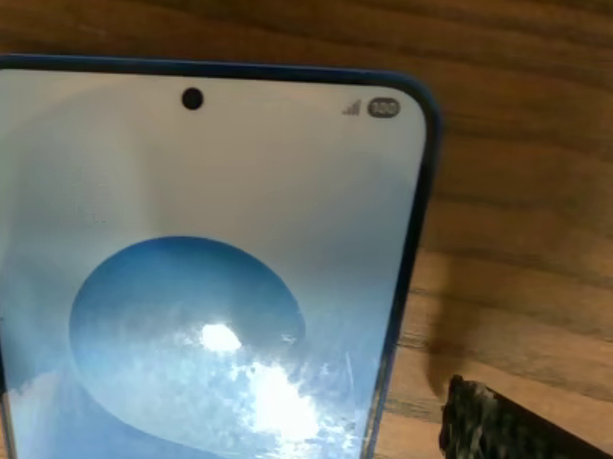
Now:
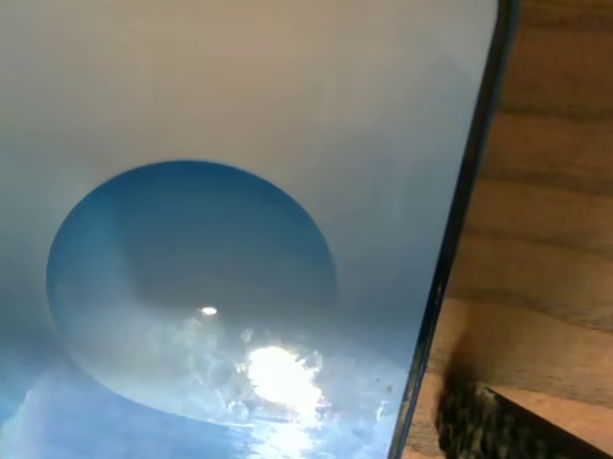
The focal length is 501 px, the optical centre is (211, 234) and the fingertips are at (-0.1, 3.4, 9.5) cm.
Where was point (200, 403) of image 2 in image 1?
[193, 433]
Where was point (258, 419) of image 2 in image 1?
[242, 448]
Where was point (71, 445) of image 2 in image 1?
out of view
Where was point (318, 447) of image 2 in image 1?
out of view
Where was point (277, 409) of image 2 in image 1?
[258, 439]
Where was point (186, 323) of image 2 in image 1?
[182, 364]
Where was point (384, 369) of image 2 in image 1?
[348, 409]
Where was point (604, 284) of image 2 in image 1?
[538, 341]
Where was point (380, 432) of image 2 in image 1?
out of view
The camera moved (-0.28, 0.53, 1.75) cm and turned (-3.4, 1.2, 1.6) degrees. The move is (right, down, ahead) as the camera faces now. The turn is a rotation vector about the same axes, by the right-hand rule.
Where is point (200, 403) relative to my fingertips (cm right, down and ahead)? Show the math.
Match in image 1: (193, 433)
Lens distortion: small
Corrected for the turn = (193, 433) rotated by (3.4, -1.2, -1.6) degrees = (188, 400)
Parallax in x = 188 - 200 = -12 px
Pixels from centre = 188 - 211 = -23 px
Depth = (focal length * move right - pixels from centre * move ahead) / parallax = (501 * (-0.28) - (-23) * 1.75) / (-12) = (-140.28 - (-40.25)) / (-12) = -100.03 / (-12) = 8.3 cm
Right of the camera = (x - centre x) * depth / focal length = (200 - 211) * 8.3 / 501 = -0.2 cm
Down from the camera = (y - centre y) * depth / focal length = (403 - 234) * 8.3 / 501 = 2.8 cm
From the fingertips = (right, down, depth) - fingertips = (-0.2, 2.8, 8.3) - (-0.1, 3.4, 9.5) = (-0.1, -0.6, -1.2) cm
Would the fingertips close on that exact spot? maybe
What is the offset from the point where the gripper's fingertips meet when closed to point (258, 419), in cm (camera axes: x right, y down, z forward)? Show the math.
Match in image 1: (242, 448)
Lens distortion: small
Corrected for the turn = (242, 448) rotated by (3.4, -1.2, -1.6) degrees = (236, 413)
Parallax in x = 236 - 258 = -22 px
Pixels from centre = 236 - 211 = 25 px
Depth = (focal length * move right - pixels from centre * move ahead) / parallax = (501 * (-0.28) - 25 * 1.75) / (-22) = (-140.28 - 43.75) / (-22) = -184.03 / (-22) = 8.4 cm
Right of the camera = (x - centre x) * depth / focal length = (258 - 211) * 8.4 / 501 = 0.8 cm
Down from the camera = (y - centre y) * depth / focal length = (419 - 234) * 8.4 / 501 = 3.1 cm
From the fingertips = (right, down, depth) - fingertips = (0.8, 3.1, 8.4) - (-0.1, 3.4, 9.5) = (0.9, -0.3, -1.1) cm
Would the fingertips close on that exact spot? yes
